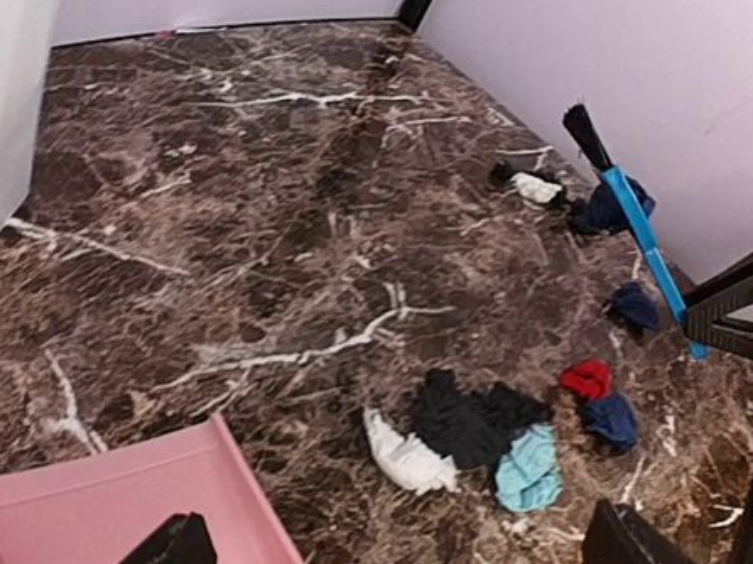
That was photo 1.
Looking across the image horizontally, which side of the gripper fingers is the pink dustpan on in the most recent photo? Left
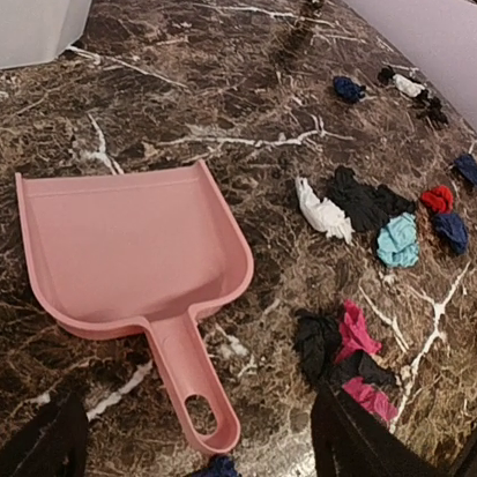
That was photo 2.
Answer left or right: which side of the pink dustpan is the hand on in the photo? Right
